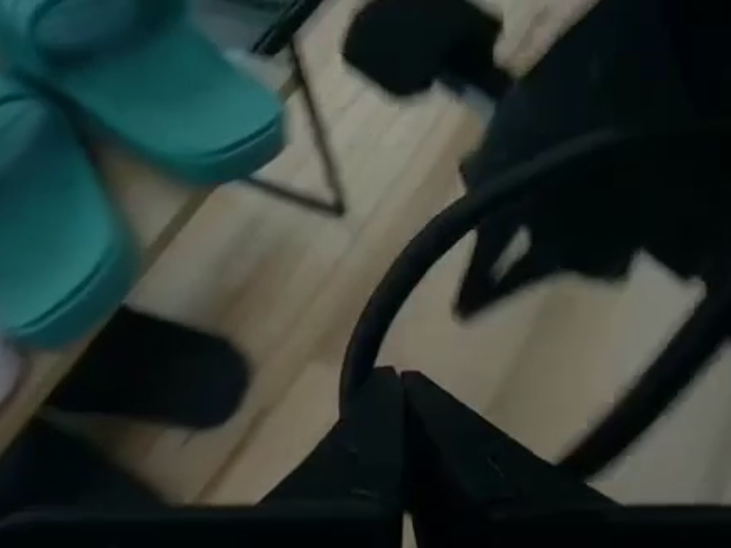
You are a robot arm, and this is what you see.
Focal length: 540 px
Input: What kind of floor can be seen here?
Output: It is a light floor that looks like wood.
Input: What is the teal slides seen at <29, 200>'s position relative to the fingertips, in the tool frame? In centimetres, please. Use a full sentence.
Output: To touch the teal slides seen at <29, 200>, the robot must shift its gripper 19.5 cm left, 0.7 cm up and 21.5 cm forward.
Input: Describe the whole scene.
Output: A pair of teal slides sits at the upper left on what looks like a wooden shelf, with dark footwear-like shapes below it. Dark objects, including a large black shape and a curved black band, fill much of the right side over a pale wooden floor. The gripper's black jaws come up from the bottom edge, and the photo is dark and blurred.
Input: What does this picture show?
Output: It is a dim, blurry view of teal slides on a wooden shelf or ledge, with dark items around a light wood floor and a black gripper at the bottom.
